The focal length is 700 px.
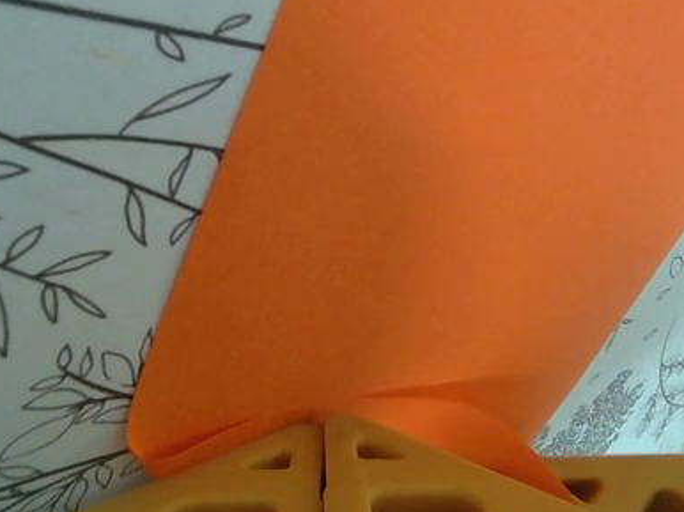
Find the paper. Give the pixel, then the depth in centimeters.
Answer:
(528, 87), 7.8 centimeters

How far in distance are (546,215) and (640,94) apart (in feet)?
0.068

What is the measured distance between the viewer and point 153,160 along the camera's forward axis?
0.179ft

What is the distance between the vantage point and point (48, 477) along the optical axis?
0.223ft

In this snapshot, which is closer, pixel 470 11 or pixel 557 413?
pixel 470 11

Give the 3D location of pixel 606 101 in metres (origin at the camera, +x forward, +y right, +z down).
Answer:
(0.090, 0.034, -0.020)

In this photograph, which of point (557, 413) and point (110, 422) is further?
point (557, 413)

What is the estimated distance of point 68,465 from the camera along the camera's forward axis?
69 mm

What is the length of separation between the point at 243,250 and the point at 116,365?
0.052 ft

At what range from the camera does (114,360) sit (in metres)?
0.065

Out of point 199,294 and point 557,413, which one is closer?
point 199,294

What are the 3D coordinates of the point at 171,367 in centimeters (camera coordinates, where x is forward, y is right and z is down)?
(7.0, -1.7, 1.1)

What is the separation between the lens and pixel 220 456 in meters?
0.081

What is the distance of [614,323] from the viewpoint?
0.448 feet

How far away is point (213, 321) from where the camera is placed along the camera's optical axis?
2.74 inches

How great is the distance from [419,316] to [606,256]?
0.044m

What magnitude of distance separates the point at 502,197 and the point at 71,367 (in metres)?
0.054

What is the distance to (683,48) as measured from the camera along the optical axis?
0.095m
